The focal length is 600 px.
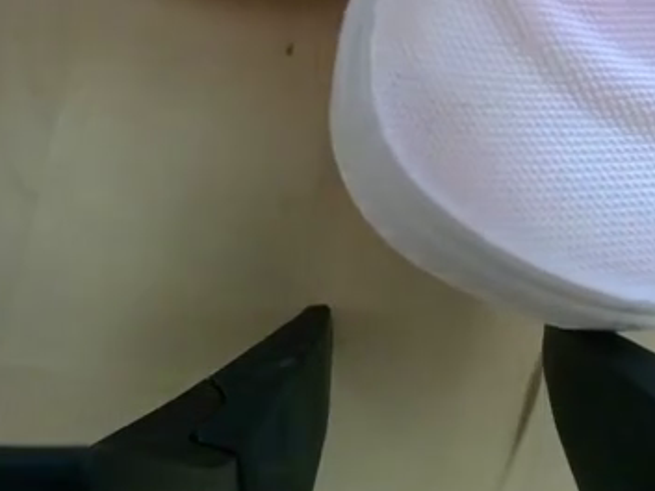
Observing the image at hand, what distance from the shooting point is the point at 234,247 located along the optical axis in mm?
107

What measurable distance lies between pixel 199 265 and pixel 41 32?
4.6cm

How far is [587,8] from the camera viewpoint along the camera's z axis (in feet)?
0.24

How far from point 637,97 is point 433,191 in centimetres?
2.8

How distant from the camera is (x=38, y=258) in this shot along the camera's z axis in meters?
0.10

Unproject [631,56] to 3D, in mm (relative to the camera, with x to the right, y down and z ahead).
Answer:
(39, -24, 73)

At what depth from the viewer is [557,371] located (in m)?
0.09

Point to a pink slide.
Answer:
[644,134]

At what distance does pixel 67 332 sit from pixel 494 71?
0.260 feet

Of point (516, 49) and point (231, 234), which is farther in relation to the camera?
point (231, 234)

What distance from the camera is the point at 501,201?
0.08m

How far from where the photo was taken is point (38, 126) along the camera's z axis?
102mm

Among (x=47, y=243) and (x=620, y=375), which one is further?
(x=47, y=243)

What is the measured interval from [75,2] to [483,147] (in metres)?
0.07

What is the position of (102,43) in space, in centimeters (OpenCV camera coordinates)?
(-3.8, -3.4, 10.3)

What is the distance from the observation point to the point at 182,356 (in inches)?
4.16

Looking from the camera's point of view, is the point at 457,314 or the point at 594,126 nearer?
the point at 594,126

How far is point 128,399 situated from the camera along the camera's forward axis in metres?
0.10
